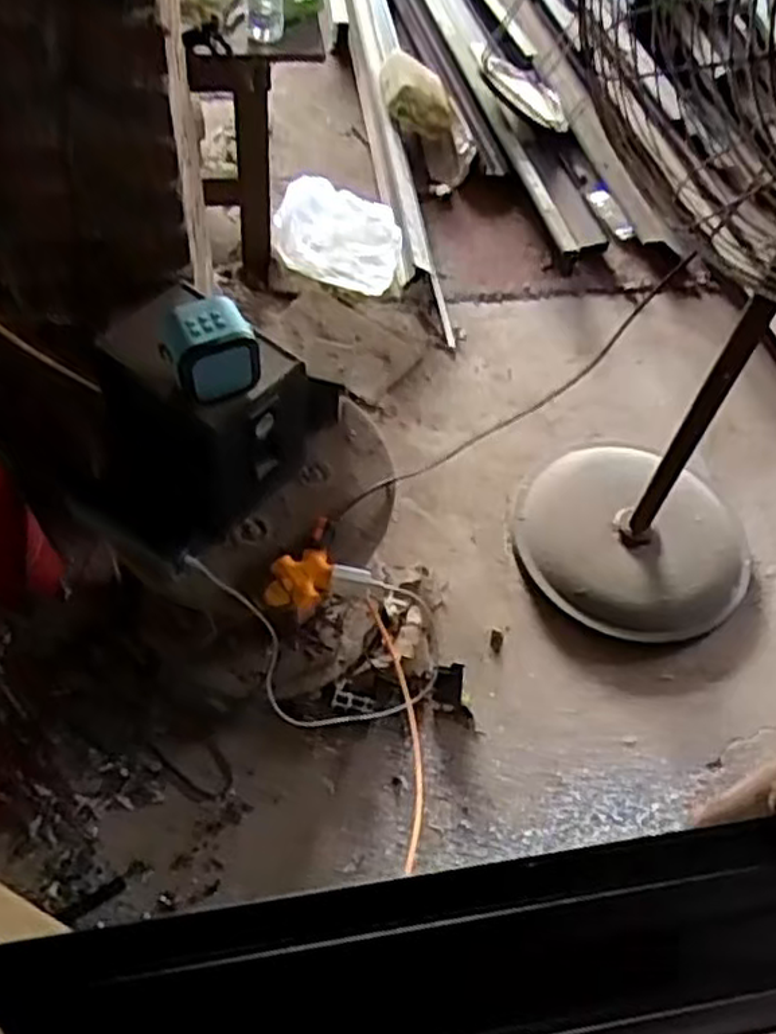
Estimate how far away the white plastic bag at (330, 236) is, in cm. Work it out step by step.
Opposite edges: (271, 216), (404, 274)
Physical size ≈ 31.4 cm
Size in the image = √((404 - 271)² + (274 - 216)²) = 145 px
Focal length ≈ 880 px
Distance from the camera = focal length × physical size / size in the image = 880 × 31.4 / 145 = 190.6 cm
